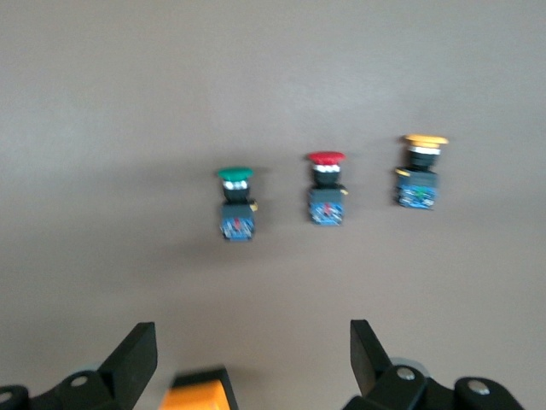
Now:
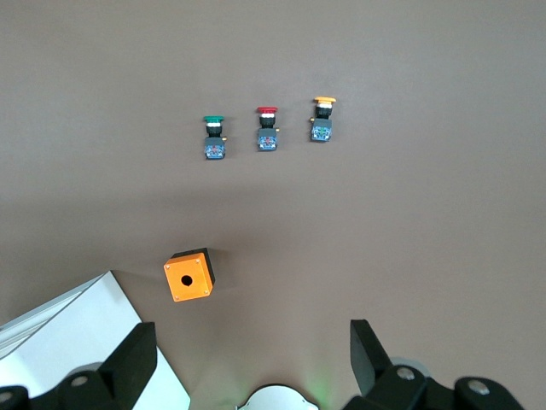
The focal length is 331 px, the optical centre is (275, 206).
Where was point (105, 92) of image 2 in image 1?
[52, 132]
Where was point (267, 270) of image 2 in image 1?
[320, 397]
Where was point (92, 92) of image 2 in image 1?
[30, 132]
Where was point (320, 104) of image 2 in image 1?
[416, 148]
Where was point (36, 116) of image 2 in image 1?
out of view
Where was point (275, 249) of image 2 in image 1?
[333, 368]
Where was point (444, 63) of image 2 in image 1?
out of view
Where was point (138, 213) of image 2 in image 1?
[116, 320]
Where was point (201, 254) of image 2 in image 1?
[219, 390]
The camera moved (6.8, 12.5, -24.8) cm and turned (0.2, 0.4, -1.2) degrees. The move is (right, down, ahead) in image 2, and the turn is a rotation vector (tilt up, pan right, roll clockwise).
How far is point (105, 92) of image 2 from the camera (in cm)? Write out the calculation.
In image 1: (52, 132)
Lens distortion: small
With the camera's turn undone = (52, 132) rotated by (-0.2, -0.4, 1.2) degrees = (50, 128)
Disparity in x = 50 − 105 = -55 px
Pixels from centre = 50 − 275 = -225 px
Depth = (focal length × move right − pixels from centre × move ahead) ÷ disparity = (331 × 6.8 − (-225) × (-24.8)) ÷ (-55) = (2250.8 − 5580) ÷ (-55) = -3329.2 ÷ (-55) = 60.5 cm
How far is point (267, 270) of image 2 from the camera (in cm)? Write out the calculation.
In image 1: (320, 397)
Lens distortion: small
With the camera's turn undone = (320, 397) rotated by (-0.2, -0.4, 1.2) degrees = (314, 399)
Disparity in y = 399 − 270 = 129 px
Pixels from centre = 399 − 206 = 193 px
Depth = (focal length × move down − pixels from centre × move ahead) ÷ disparity = (331 × 12.5 − 193 × (-24.8)) ÷ 129 = (4137.5 − (-4786.4)) ÷ 129 = 8923.9 ÷ 129 = 69.2 cm
